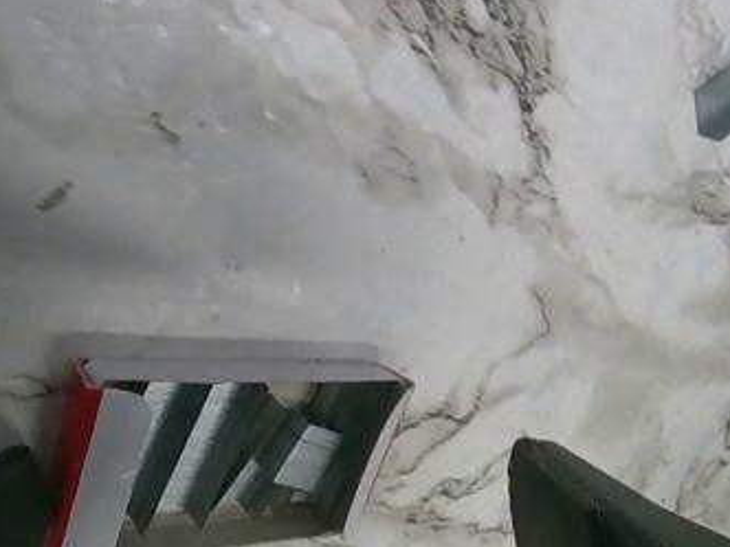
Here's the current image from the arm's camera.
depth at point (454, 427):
21.0 cm
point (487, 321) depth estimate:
20.0 cm
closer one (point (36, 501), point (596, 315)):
point (36, 501)
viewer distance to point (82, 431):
14.0 cm
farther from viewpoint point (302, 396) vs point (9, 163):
point (302, 396)
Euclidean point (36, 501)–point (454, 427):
10.6 cm
